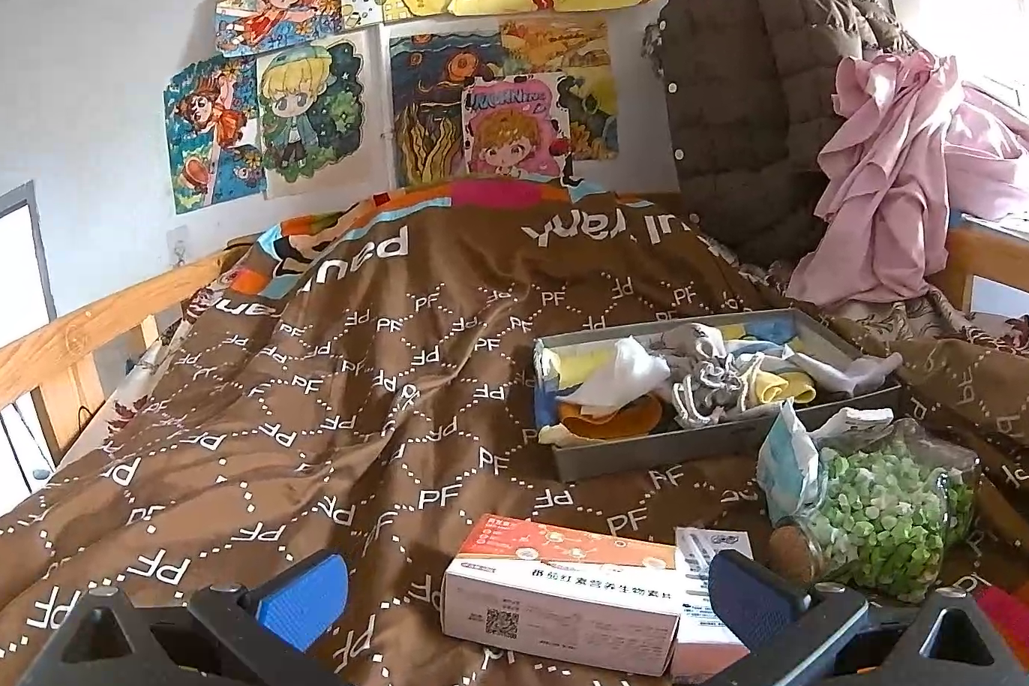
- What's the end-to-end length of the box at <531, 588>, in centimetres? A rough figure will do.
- 13 cm
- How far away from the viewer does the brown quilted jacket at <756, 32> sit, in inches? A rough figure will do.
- 30 in
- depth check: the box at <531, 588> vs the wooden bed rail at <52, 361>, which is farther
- the wooden bed rail
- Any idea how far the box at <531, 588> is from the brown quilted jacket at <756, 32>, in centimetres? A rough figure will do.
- 100 cm
